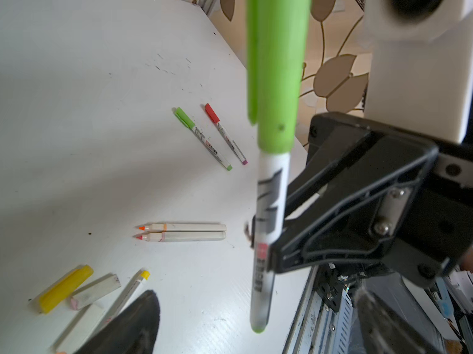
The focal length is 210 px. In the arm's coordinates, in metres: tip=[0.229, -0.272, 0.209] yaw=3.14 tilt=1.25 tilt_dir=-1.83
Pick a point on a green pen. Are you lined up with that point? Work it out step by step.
Green pen: pixel (180, 115)
Going straight down, the gripper lands at: (257, 304)
Gap right in the picture ≈ -0.044 m
Gap up in the picture ≈ 0.313 m
Picture right, in the arm's axes = (cos(yaw), sin(yaw)) = (cos(3.14), sin(3.14)) = (-1.000, 0.002)
Picture up, in the arm's axes = (-sin(yaw), cos(yaw)) = (-0.002, -1.000)
Move = gap right × picture right + gap up × picture up = -0.044 × (-1.000, 0.002) + 0.313 × (-0.002, -1.000) = (0.043, -0.313) m
New position = tip + move = (0.229, -0.272) + (0.043, -0.313) = (0.272, -0.585) m
Distance to move = √(0.043² + (-0.313)²) = 0.316 m
Lined up (within 0.02 m)? 0.316 ≥ 0.02, so no
